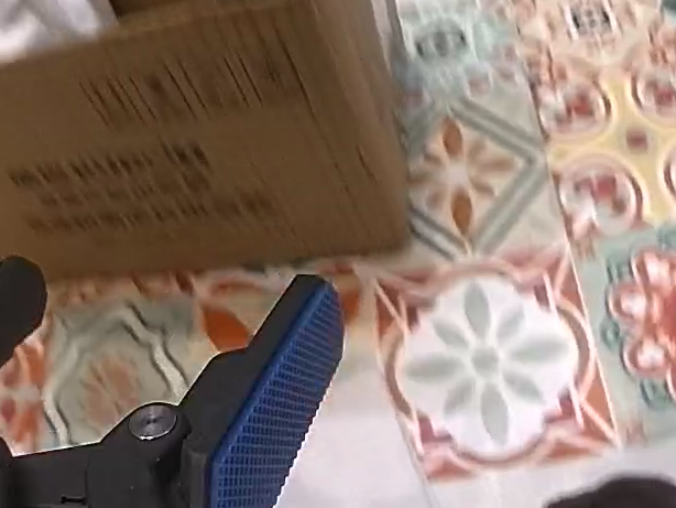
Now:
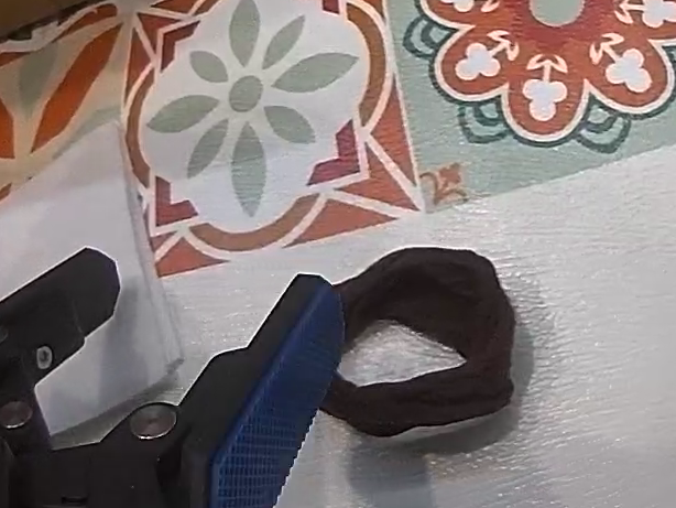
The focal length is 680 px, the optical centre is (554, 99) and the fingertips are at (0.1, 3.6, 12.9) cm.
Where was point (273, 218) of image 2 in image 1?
[517, 449]
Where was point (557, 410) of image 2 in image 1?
out of view
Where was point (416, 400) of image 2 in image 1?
out of view
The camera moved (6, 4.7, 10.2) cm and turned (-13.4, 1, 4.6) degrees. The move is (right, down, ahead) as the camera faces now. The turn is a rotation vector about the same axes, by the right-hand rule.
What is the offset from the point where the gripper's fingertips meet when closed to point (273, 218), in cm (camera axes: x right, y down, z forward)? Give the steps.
Same point in image 1: (517, 449)
Lens distortion: too large to triangulate
Depth by eye ≈ 15.6 cm
Right of the camera ≈ -6.9 cm
Down from the camera ≈ 3.0 cm
From the fingertips = (right, down, depth) - fingertips = (-6.9, 3.0, 15.6) - (0.1, 3.6, 12.9) = (-7.0, -0.6, 2.7) cm
Between the fingers? no
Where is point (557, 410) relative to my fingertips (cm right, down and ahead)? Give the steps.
Same point in image 1: out of view, so can't triangulate
Depth by eye ≈ 13.0 cm
Right of the camera ≈ 0.1 cm
Down from the camera ≈ 6.4 cm
From the fingertips = (right, down, depth) - fingertips = (0.1, 6.4, 13.0) - (0.1, 3.6, 12.9) = (0.0, 2.8, 0.1) cm
Between the fingers? no
